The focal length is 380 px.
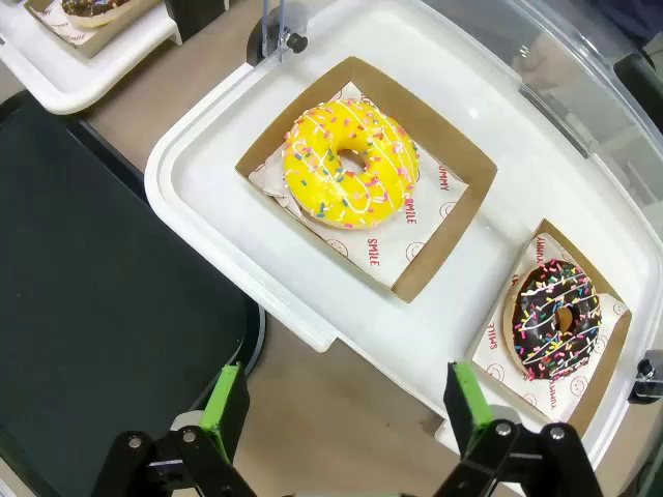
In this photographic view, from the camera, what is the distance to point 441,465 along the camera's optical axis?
22.8cm

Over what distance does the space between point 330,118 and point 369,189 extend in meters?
0.050

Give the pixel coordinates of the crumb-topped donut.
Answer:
[91,7]

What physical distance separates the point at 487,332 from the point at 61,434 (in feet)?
1.051

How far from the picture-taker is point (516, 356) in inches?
8.28

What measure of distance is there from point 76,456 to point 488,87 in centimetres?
43.1

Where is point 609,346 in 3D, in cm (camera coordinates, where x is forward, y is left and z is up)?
(23.2, -22.3, -6.8)

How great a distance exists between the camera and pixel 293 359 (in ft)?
0.773

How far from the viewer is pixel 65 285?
0.239 metres

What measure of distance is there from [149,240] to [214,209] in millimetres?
61

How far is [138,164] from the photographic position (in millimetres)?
245

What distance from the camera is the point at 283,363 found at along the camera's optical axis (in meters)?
0.235

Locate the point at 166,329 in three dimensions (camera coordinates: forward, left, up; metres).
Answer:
(0.241, 0.110, -0.048)

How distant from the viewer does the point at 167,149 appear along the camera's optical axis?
21.3 centimetres

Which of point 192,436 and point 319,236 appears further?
point 319,236

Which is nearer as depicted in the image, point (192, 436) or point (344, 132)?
point (192, 436)

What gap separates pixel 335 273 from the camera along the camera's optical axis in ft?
0.761
